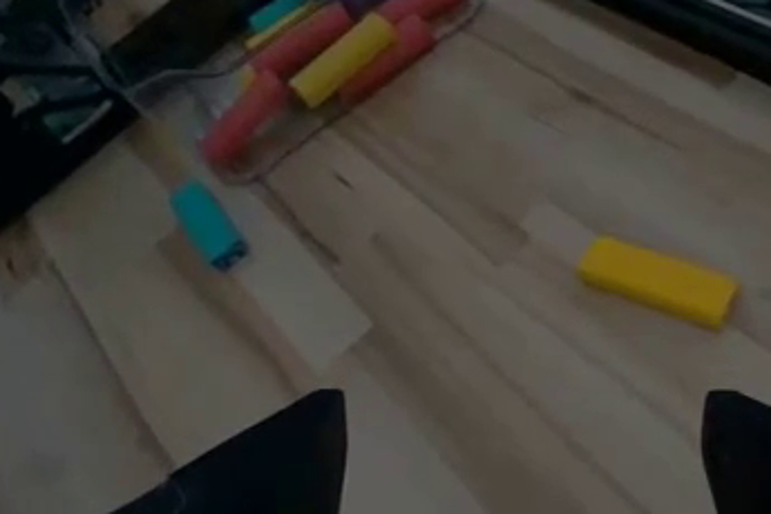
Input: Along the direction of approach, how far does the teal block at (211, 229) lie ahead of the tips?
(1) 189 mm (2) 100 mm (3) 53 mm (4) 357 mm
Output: (4)
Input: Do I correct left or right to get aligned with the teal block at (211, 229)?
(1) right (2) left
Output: (2)
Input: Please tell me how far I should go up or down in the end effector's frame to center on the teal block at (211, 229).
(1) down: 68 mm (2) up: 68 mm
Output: (1)
